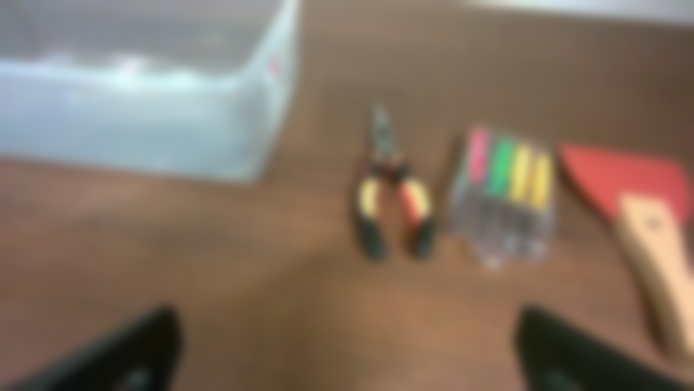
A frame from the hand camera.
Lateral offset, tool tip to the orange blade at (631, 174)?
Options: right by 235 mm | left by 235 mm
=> right by 235 mm
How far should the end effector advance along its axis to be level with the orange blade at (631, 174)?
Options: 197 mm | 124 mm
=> 197 mm
